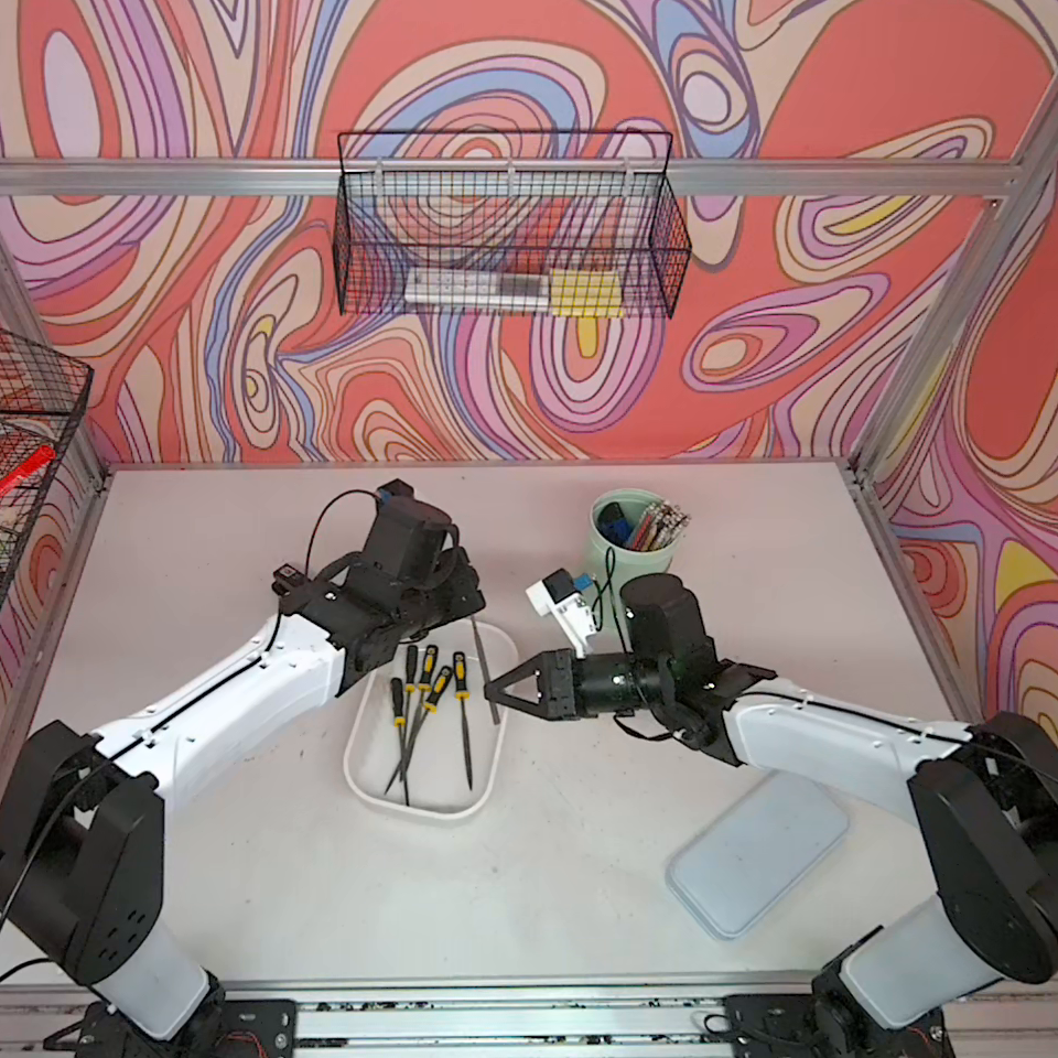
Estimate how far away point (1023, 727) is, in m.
0.494
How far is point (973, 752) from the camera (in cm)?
50.3
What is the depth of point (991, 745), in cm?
50.5
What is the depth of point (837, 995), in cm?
66.7
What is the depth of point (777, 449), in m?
1.264
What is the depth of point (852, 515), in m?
1.188
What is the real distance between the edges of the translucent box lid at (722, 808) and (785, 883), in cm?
9.2
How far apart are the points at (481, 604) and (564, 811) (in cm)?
29.4
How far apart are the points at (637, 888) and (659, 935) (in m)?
0.048
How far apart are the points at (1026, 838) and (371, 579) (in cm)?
46.9
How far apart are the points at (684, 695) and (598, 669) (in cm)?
9.5
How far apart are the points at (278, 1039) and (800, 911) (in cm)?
53.2
